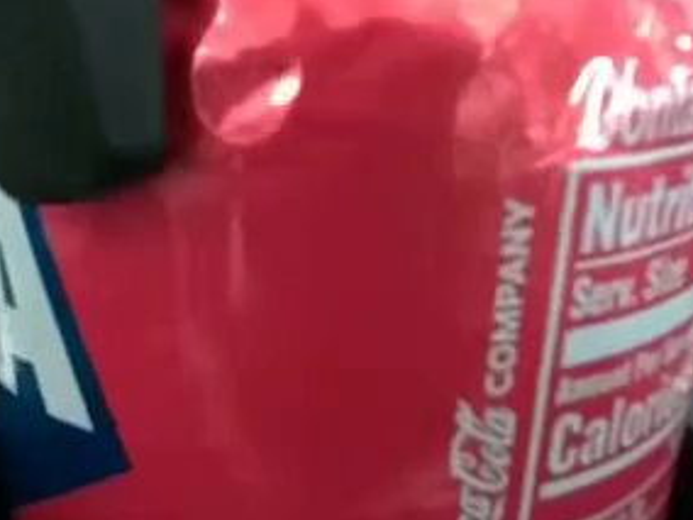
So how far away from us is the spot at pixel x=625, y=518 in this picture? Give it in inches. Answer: 2.8
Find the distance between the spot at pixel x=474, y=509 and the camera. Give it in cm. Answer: 6.5
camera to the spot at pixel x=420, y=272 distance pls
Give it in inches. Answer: 2.3
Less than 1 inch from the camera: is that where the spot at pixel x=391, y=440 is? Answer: no
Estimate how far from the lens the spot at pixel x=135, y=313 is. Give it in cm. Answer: 6.0
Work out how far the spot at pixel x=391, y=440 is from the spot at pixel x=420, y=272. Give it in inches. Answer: 0.5
